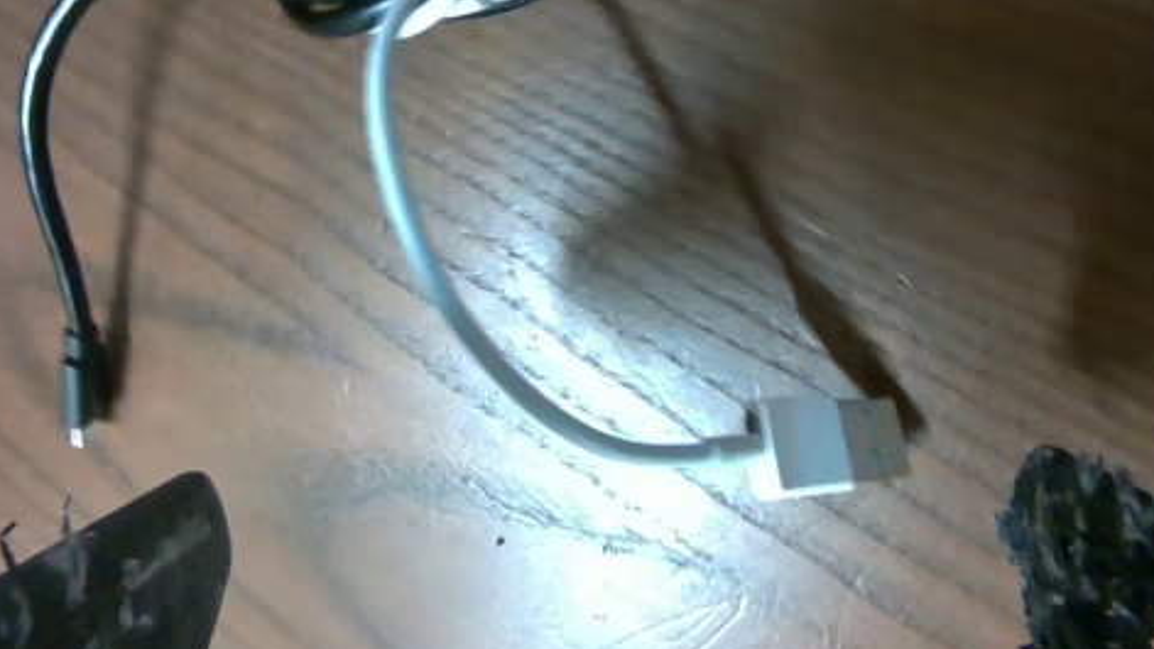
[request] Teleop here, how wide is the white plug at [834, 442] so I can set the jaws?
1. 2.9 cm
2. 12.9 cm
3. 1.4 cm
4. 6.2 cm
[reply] 3
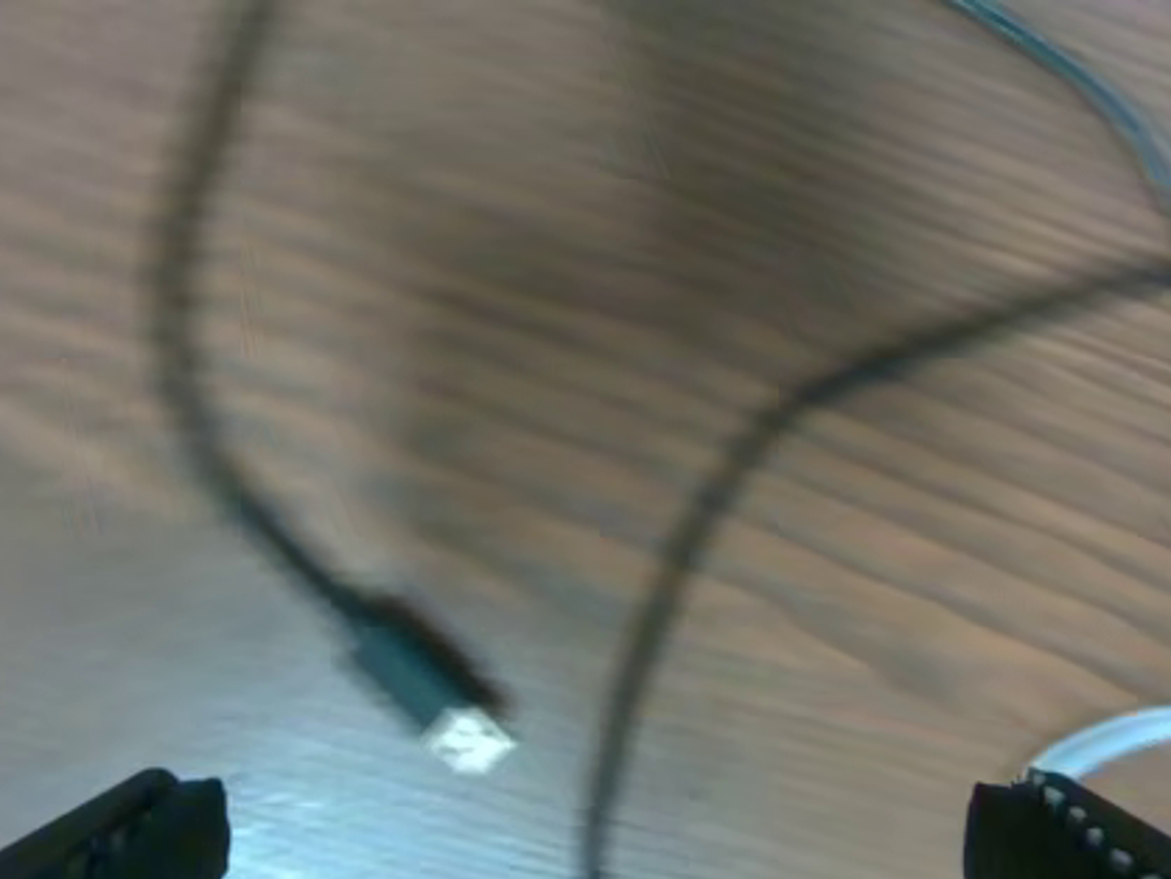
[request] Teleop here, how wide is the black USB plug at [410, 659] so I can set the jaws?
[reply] 1.8 cm
